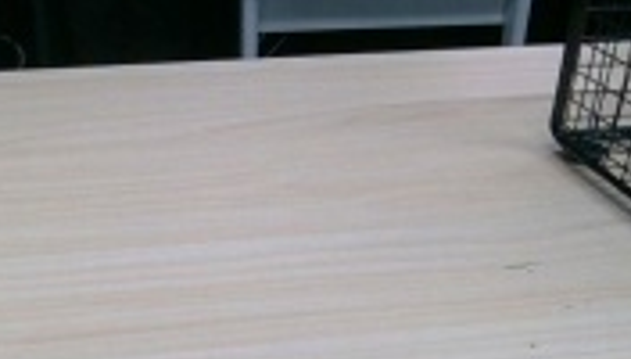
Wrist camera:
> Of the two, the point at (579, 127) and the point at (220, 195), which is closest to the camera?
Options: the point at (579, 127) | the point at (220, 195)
the point at (220, 195)
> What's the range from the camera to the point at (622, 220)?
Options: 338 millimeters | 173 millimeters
338 millimeters
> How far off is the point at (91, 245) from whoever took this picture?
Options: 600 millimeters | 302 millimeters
302 millimeters
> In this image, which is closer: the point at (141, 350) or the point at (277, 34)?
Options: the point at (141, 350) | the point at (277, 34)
the point at (141, 350)
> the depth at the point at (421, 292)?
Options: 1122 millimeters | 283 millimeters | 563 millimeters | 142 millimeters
283 millimeters
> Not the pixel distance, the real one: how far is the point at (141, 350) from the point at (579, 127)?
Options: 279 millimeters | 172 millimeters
279 millimeters
